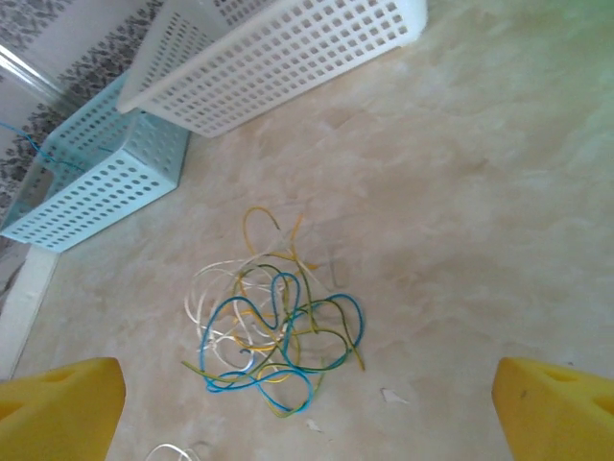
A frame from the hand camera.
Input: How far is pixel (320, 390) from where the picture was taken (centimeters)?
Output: approximately 23.2cm
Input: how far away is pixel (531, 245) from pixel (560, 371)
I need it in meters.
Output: approximately 0.140m
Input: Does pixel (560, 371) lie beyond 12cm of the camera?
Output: no
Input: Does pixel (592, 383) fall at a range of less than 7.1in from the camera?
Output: yes
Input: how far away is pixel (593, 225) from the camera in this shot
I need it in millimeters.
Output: approximately 191mm
